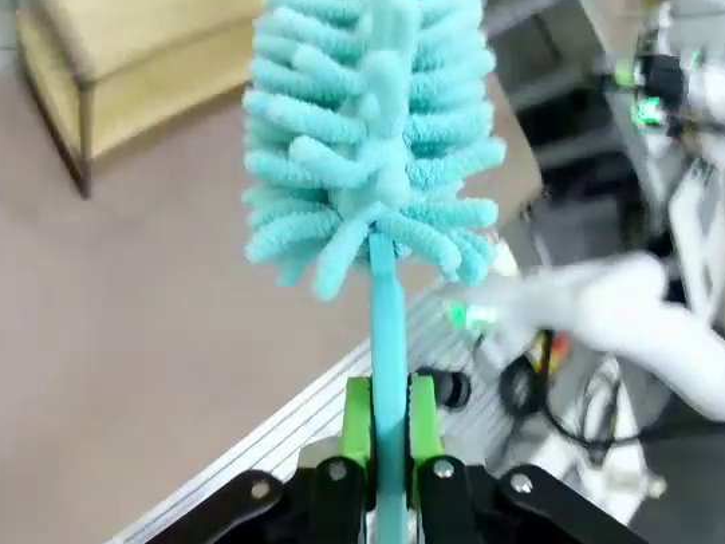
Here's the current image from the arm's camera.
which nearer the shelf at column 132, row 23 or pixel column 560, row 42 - the shelf at column 132, row 23
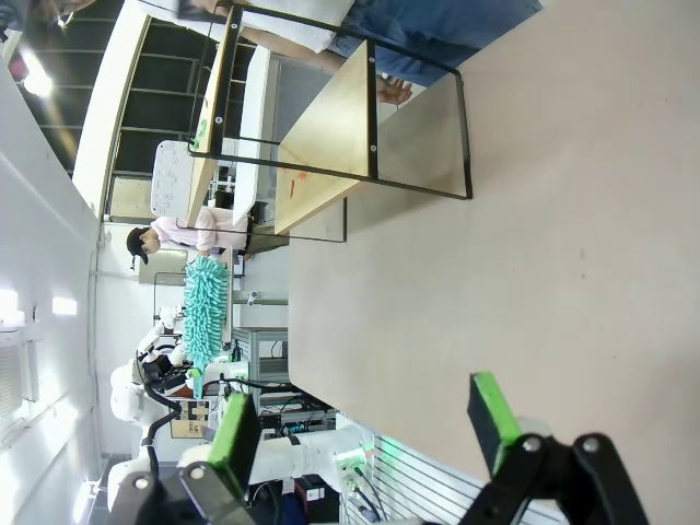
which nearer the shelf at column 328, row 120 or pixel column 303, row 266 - the shelf at column 328, row 120
